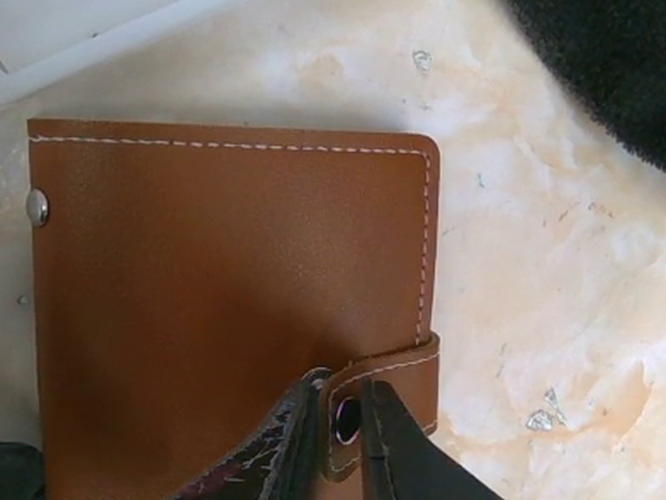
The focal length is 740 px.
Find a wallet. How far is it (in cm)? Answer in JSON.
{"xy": [237, 238], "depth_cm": 14.3}
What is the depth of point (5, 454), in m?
0.140
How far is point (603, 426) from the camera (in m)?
0.201
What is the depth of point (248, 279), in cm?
14.5
